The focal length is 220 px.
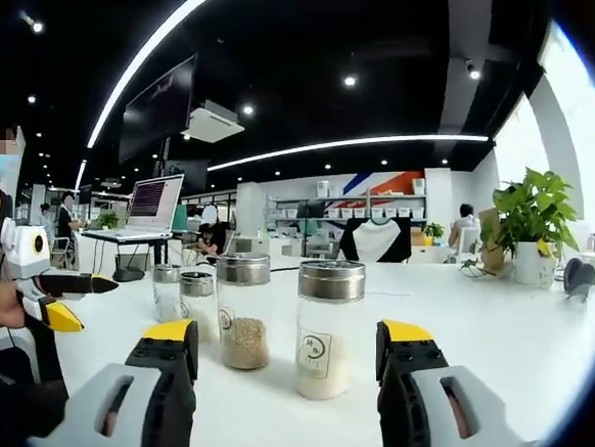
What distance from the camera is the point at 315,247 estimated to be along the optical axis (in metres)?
4.243

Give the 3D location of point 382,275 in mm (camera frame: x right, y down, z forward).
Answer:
(300, 180, 699)

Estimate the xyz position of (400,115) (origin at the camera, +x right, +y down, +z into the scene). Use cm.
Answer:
(180.9, -188.6, 311.9)

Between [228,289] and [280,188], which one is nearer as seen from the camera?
[228,289]

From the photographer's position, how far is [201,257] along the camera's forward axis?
232.9 cm

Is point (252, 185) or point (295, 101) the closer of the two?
point (295, 101)

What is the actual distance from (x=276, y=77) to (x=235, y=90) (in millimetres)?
706

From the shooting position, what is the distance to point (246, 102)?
124.40 inches

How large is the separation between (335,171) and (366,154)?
3.240 ft

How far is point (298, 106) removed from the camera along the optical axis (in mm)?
3299

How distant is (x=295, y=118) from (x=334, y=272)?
4.048 metres

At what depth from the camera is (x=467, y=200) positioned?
12.551 feet

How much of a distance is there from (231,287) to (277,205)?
599.5 cm

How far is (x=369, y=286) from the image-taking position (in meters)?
0.554

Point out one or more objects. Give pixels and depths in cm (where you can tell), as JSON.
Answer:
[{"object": "potted plant", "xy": [536, 222]}, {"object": "laptop", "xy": [151, 207], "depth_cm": 75.2}]

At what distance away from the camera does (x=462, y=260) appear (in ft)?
5.919

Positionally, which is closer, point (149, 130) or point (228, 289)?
point (228, 289)

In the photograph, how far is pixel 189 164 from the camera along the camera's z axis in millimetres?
1914
